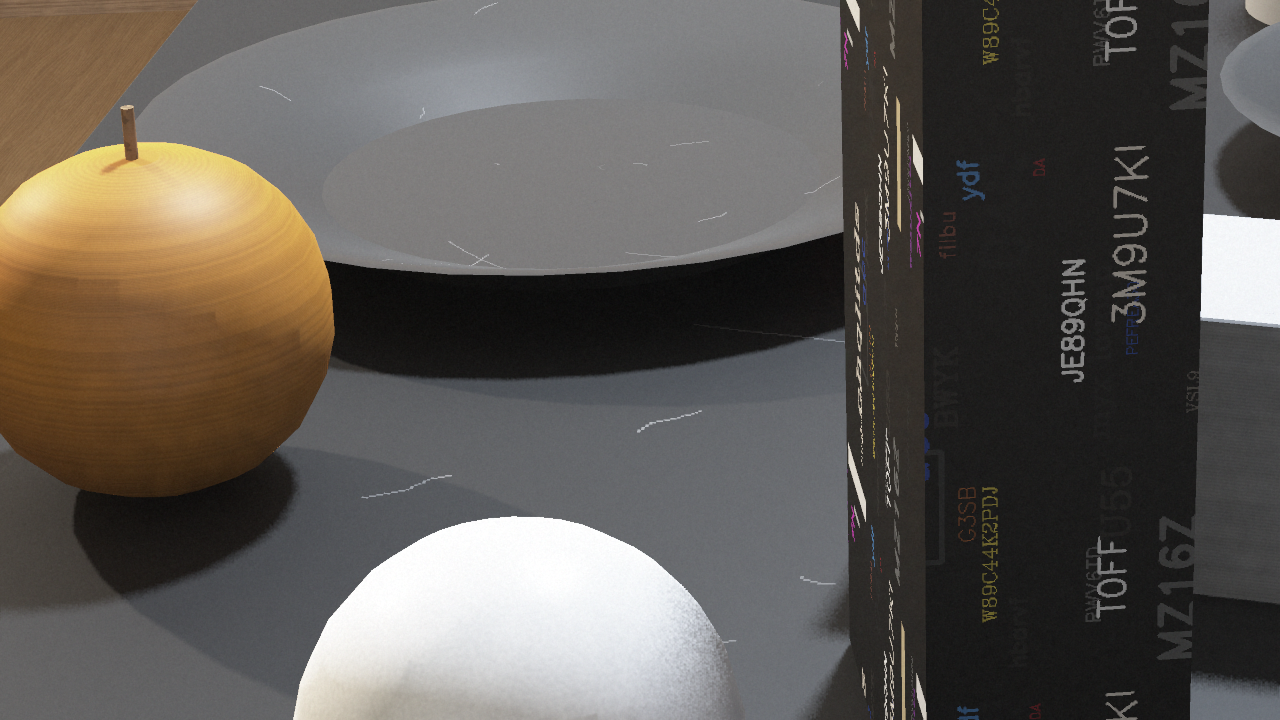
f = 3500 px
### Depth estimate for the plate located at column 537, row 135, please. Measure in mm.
858 mm

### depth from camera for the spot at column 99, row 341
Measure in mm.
642 mm

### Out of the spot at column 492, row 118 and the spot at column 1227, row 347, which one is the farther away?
the spot at column 492, row 118

